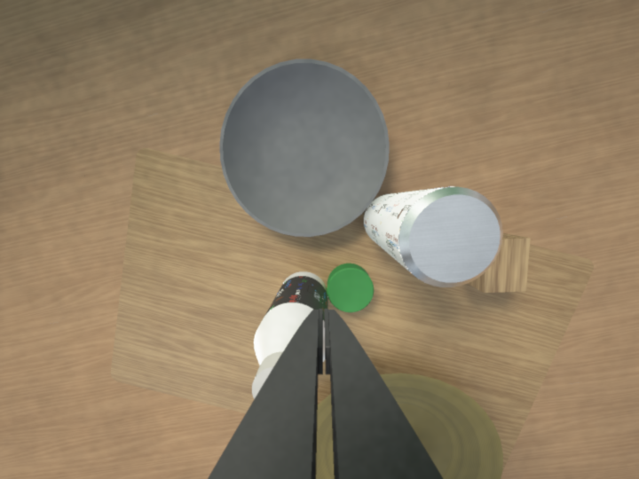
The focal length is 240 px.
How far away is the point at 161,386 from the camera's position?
11.60 inches

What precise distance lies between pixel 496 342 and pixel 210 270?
33.1cm

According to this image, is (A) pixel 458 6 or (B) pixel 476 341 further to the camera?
(B) pixel 476 341

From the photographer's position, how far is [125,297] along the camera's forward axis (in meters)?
0.278

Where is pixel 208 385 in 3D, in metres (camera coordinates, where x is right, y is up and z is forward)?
(-0.135, -0.177, 0.292)

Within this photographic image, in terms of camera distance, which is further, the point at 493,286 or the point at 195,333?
the point at 195,333

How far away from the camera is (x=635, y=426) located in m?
0.281

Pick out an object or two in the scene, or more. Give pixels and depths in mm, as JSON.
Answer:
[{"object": "plate", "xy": [437, 425], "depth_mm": 285}, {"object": "bottle", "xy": [287, 320], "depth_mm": 164}, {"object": "can", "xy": [437, 233], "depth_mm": 121}, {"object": "bowl", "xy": [304, 147], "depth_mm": 241}, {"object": "cylinder", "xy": [350, 287], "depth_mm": 244}, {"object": "block", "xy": [507, 267], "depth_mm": 212}]

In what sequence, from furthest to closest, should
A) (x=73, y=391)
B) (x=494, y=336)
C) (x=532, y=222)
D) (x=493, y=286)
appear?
1. (x=73, y=391)
2. (x=494, y=336)
3. (x=532, y=222)
4. (x=493, y=286)

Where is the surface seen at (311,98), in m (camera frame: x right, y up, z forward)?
(-0.008, 0.134, 0.229)

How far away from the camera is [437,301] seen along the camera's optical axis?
0.871 feet

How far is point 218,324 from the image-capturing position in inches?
10.99

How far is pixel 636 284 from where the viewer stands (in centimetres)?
25.5

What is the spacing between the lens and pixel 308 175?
0.805 ft

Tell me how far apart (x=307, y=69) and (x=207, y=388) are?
1.190ft

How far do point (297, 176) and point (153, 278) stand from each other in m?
0.202

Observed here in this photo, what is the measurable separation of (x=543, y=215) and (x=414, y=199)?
215 mm

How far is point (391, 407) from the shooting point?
65mm
